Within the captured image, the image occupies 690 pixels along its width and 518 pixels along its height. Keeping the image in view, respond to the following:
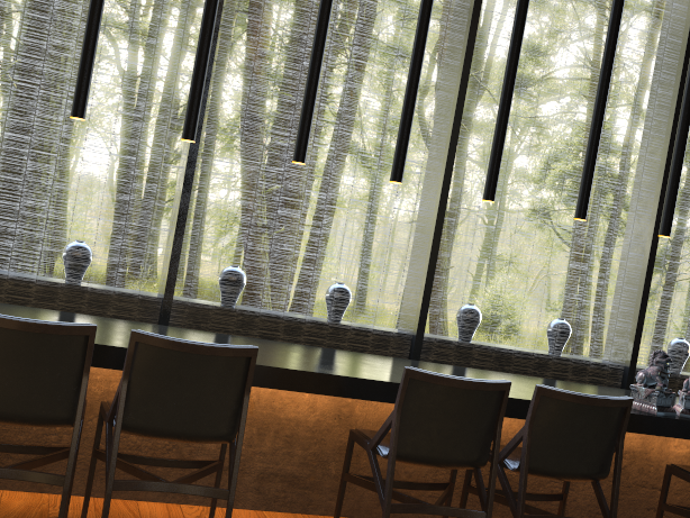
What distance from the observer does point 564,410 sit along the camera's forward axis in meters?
4.03

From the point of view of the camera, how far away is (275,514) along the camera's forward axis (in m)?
4.50

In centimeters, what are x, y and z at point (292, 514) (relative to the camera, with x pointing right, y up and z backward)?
(-24, -116, -455)

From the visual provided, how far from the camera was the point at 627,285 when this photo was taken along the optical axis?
251 inches

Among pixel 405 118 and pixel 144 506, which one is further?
pixel 405 118

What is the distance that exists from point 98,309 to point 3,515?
5.81 feet

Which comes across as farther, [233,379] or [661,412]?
[661,412]

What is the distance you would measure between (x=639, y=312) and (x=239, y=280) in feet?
8.52

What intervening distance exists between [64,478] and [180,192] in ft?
7.81

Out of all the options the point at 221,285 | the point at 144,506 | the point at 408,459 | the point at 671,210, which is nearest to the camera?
the point at 408,459

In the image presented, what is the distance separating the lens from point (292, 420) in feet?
14.9

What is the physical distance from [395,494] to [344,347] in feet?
6.25

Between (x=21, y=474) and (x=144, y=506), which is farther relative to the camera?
(x=144, y=506)

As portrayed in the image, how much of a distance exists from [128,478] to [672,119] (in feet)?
13.4

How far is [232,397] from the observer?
12.1ft

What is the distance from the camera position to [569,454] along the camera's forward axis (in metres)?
4.09

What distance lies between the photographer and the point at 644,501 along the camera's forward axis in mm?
5058

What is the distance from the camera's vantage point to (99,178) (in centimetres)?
548

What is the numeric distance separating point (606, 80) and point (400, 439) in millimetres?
2163

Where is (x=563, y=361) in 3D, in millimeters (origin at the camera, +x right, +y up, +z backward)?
(1402, -656, -6301)

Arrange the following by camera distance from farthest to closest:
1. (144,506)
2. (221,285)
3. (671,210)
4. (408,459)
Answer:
(221,285)
(671,210)
(144,506)
(408,459)

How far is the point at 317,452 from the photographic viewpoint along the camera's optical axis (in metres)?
4.57

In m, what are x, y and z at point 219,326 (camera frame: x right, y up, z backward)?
(-0.71, -0.38, -5.69)
